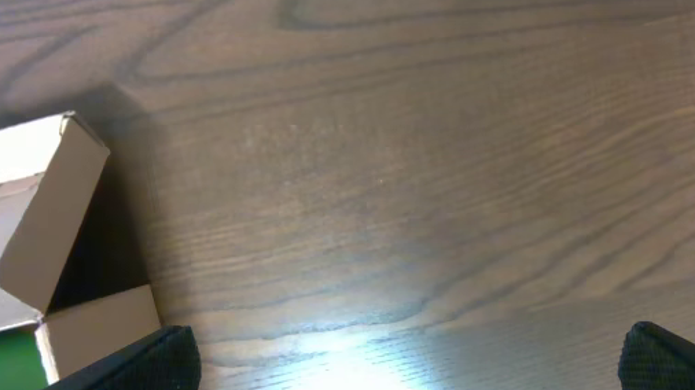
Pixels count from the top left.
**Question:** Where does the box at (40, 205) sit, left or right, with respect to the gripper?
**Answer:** Left

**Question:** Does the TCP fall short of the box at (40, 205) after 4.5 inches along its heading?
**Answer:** Yes

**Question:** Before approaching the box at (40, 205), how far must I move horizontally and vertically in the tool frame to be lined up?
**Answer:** 8.7 inches to the left and 1.8 inches down

